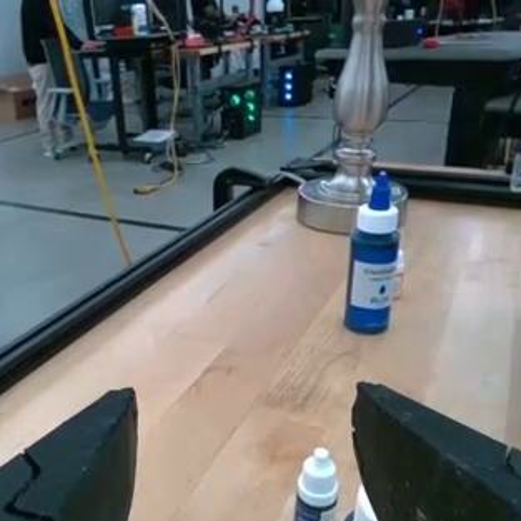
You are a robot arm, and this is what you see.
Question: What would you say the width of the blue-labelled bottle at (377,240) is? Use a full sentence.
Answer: A grasp on the blue-labelled bottle at (377,240) requires a jaw opening of about 3.1 cm.

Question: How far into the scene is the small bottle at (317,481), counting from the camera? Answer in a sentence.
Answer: The distance between the camera and the small bottle at (317,481) comes out to 23.4 cm.

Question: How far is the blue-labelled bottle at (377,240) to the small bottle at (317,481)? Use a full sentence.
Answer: The straight-line distance between the blue-labelled bottle at (377,240) and the small bottle at (317,481) is 20.4 cm.

